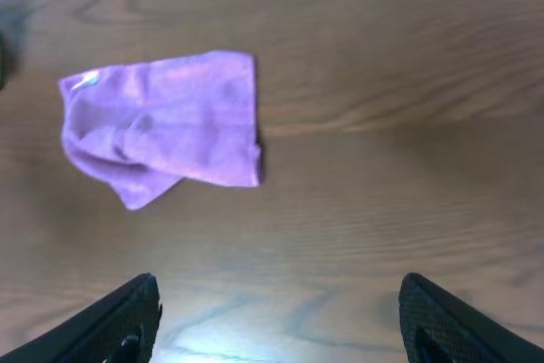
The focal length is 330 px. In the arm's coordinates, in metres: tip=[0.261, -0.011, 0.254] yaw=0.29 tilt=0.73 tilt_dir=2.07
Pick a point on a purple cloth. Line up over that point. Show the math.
Purple cloth: at (160, 124)
Spot straight below the gripper: (320, 283)
Gap right in the image ≈ -0.181 m
Gap up in the image ≈ 0.177 m
Image right, in the arm's axes = (cos(yaw), sin(yaw)) = (cos(0.29), sin(0.29)) = (0.958, 0.286)
Image up, in the arm's axes = (-sin(yaw), cos(yaw)) = (-0.286, 0.958)
Move = gap right × image right + gap up × image up = -0.181 × (0.958, 0.286) + 0.177 × (-0.286, 0.958) = (-0.224, 0.118) m
Goal = tip + move = (0.261, -0.011) + (-0.224, 0.118) = (0.037, 0.107) m
Distance to move = √((-0.224)² + 0.118²) = 0.253 m
Lined up already (within 0.02 m)? 0.253 ≥ 0.02, so no
